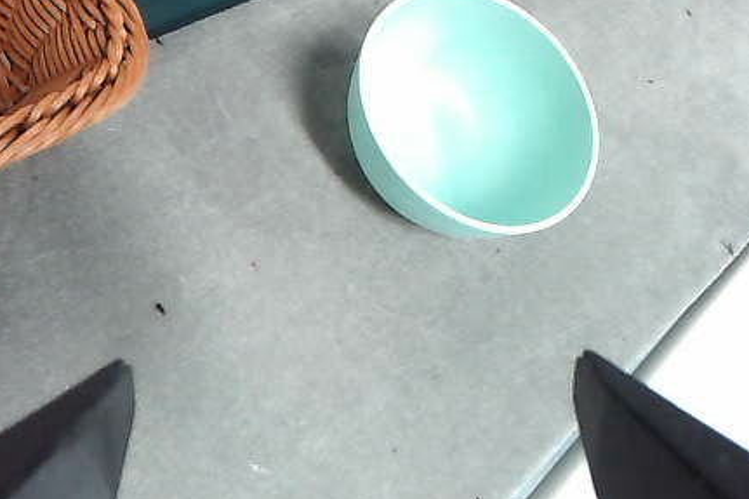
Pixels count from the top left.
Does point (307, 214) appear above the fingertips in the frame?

yes

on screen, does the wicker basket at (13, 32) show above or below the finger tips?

above

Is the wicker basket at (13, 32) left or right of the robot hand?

left

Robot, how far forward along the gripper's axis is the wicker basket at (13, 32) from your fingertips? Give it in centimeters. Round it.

21

